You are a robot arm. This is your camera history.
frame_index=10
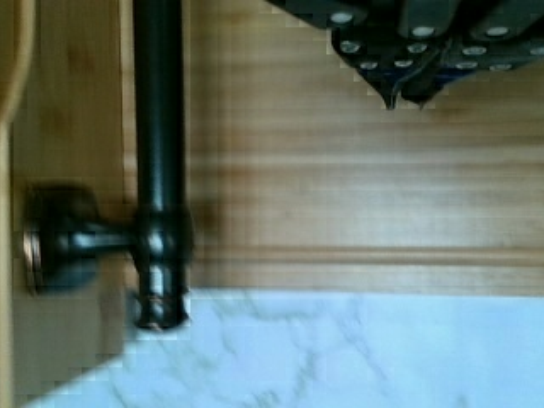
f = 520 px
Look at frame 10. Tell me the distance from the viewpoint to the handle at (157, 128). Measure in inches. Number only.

9.2

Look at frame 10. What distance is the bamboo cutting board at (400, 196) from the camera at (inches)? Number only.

10.7

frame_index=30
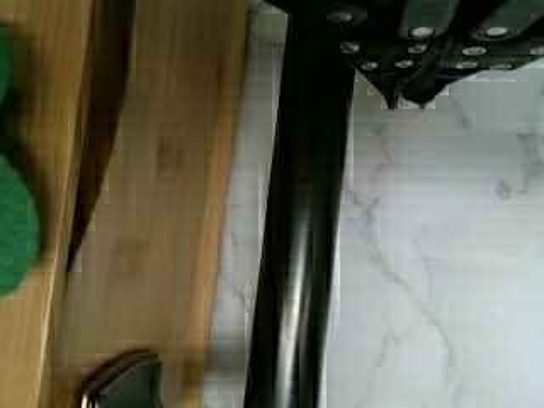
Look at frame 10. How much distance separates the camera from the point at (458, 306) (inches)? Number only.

10.8

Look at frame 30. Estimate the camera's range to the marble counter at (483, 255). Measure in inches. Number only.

8.7

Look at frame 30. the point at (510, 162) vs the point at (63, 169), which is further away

point at (510, 162)

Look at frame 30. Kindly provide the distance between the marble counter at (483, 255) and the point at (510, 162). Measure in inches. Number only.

1.6

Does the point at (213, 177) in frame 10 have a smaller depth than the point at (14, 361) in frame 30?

no

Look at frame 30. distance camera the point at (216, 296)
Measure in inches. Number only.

9.5

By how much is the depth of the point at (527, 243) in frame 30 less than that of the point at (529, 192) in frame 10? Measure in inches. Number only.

1.6

